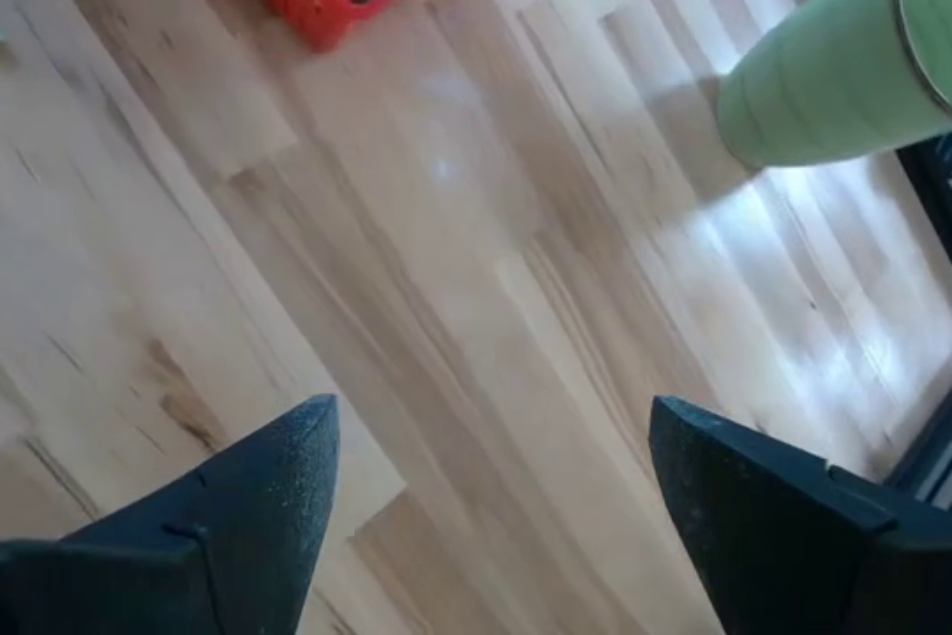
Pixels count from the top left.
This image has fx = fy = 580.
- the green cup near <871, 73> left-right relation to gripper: right
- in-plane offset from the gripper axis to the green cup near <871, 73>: right by 17 centimeters, then up by 7 centimeters
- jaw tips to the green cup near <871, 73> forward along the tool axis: 17 centimeters
